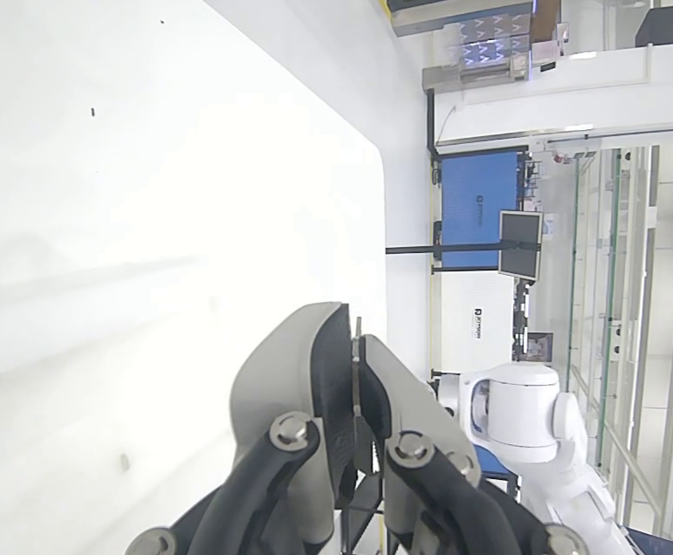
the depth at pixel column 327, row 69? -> 243.1 centimetres
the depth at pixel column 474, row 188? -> 468.3 centimetres
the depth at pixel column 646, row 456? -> 533.5 centimetres
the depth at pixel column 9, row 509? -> 18.7 centimetres
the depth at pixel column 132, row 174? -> 28.6 centimetres
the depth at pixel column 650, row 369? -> 549.8 centimetres
